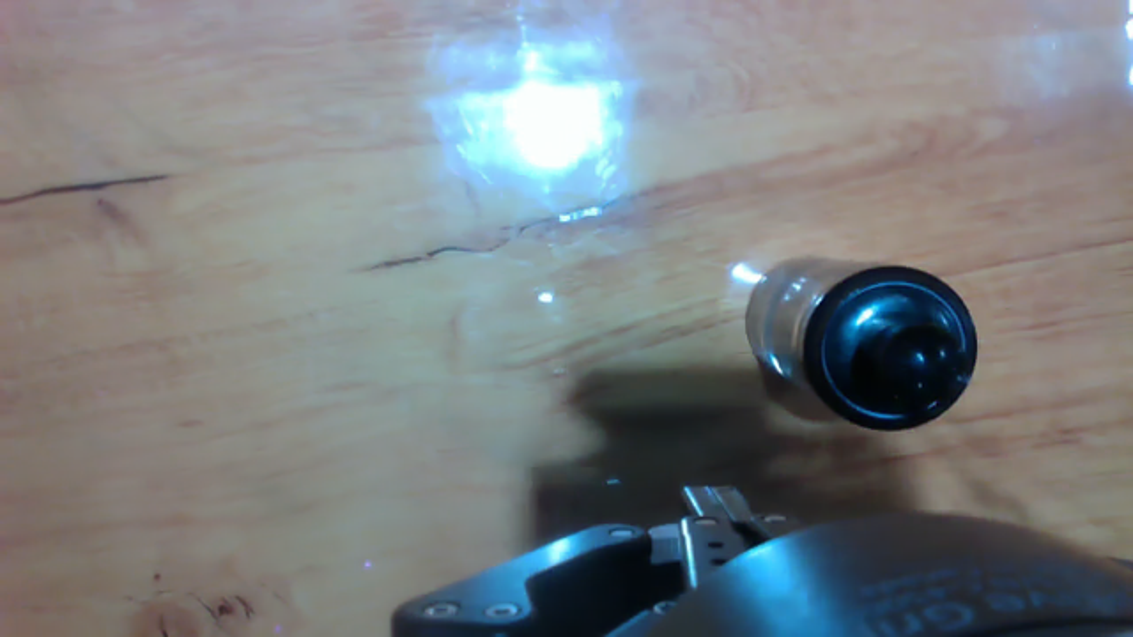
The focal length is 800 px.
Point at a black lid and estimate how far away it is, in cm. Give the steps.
Location: (891, 328)
Edge pixels: (890, 268), (890, 429)
Apparent span = 429 − 268 = 161 px
Actual span ≈ 6.2 cm
Depth = focal length × actual span ÷ apparent span = 800 × 6.2 ÷ 161 = 30.8 cm
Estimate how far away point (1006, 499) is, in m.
0.440
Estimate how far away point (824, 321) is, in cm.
31.5
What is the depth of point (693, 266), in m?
0.421
